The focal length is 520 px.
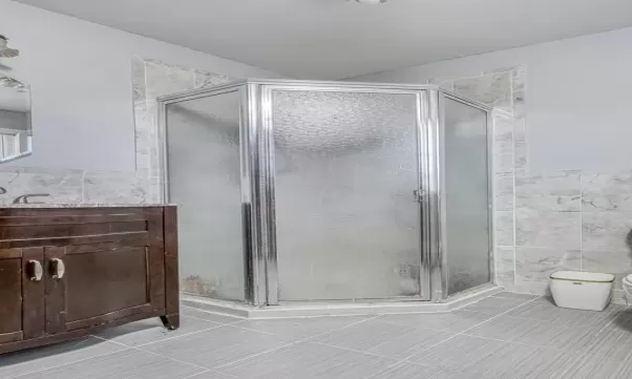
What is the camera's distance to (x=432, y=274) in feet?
9.85

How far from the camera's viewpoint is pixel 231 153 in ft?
10.1

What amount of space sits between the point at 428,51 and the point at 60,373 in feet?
9.57

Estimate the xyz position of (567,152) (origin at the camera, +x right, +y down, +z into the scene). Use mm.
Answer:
(1624, -238, 3305)

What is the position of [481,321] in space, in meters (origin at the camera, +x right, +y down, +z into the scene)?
(0.87, 0.70, 2.69)

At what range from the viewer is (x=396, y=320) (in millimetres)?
2744

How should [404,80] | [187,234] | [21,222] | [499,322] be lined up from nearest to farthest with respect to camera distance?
[21,222]
[499,322]
[187,234]
[404,80]

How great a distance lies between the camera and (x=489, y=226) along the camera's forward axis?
360 cm

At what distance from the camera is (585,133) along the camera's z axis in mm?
3234

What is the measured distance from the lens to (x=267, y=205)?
2.99 meters

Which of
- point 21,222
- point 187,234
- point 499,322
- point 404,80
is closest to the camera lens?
point 21,222

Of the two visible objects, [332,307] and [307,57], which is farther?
[307,57]

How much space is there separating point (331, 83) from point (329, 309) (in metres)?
1.29

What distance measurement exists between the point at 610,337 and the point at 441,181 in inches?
47.6

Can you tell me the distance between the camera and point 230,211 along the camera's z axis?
122 inches

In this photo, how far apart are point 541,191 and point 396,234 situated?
43.6 inches

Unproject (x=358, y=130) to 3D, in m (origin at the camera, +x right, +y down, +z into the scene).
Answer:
(0.25, -0.35, 3.08)

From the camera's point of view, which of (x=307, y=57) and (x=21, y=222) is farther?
(x=307, y=57)

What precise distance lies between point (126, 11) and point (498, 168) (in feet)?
8.36

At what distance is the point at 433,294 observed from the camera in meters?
2.99

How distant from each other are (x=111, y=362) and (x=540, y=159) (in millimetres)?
2810

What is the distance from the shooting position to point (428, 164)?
10.1 feet

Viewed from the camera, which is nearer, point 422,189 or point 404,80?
point 422,189
